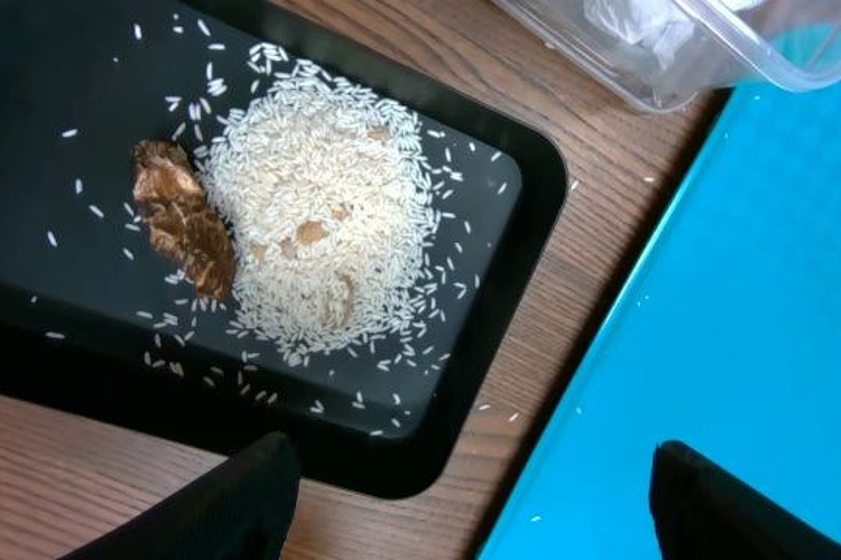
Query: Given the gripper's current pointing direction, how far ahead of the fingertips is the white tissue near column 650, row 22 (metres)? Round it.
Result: 0.18 m.
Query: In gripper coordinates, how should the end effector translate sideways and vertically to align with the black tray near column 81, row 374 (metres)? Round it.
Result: Left by 0.19 m, then down by 0.07 m.
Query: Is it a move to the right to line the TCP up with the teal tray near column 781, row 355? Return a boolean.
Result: True
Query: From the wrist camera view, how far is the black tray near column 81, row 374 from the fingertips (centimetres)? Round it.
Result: 24 cm.
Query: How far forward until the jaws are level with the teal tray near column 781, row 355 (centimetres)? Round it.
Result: 18 cm.
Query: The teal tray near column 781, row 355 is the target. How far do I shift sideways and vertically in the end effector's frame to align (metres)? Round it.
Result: Right by 0.19 m, then down by 0.10 m.
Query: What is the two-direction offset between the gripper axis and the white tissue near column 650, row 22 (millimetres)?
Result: Right by 77 mm, then up by 77 mm.
